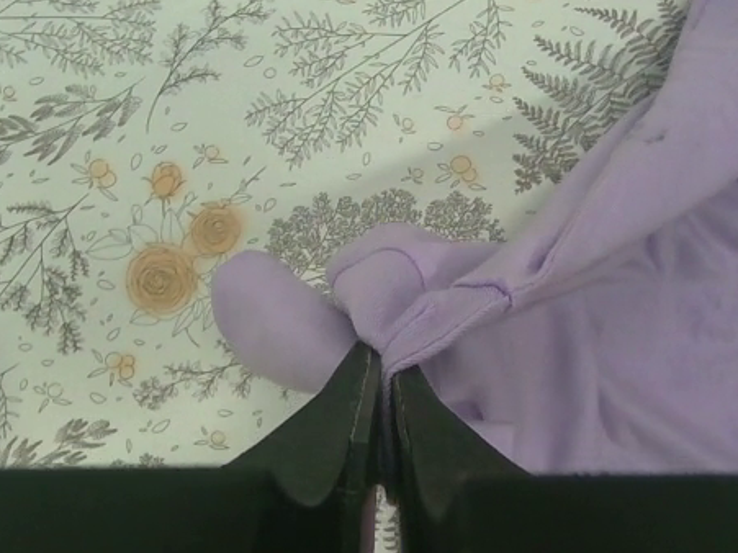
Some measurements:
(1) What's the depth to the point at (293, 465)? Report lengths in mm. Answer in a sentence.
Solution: From the lens, the point at (293, 465) is about 79 millimeters away.
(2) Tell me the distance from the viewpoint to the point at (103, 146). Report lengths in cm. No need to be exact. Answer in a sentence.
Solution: Measured from the camera, the point at (103, 146) is 36 centimeters away.
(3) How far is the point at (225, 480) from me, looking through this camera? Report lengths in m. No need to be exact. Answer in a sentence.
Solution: The point at (225, 480) lies at roughly 0.03 meters from the camera.
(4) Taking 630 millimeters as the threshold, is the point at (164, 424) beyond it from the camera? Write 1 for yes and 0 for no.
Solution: 0
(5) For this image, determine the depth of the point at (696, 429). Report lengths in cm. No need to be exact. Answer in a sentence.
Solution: From the viewpoint of this photo, the point at (696, 429) is 36 centimeters away.
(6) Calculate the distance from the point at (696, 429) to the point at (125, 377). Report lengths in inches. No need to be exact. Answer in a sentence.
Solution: The actual distance between the point at (696, 429) and the point at (125, 377) is close to 13 inches.
